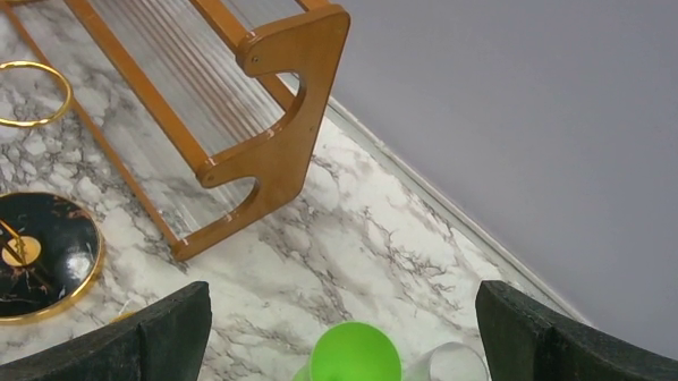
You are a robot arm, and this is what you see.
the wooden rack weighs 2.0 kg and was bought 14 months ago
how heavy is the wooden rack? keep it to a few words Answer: 2.0 kg
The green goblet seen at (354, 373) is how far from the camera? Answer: 454 mm
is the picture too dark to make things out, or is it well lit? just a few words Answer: well lit
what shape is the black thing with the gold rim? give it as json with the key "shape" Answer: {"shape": "round"}
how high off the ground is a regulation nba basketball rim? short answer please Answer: 10 feet
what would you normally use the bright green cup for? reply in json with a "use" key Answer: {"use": "drinking"}
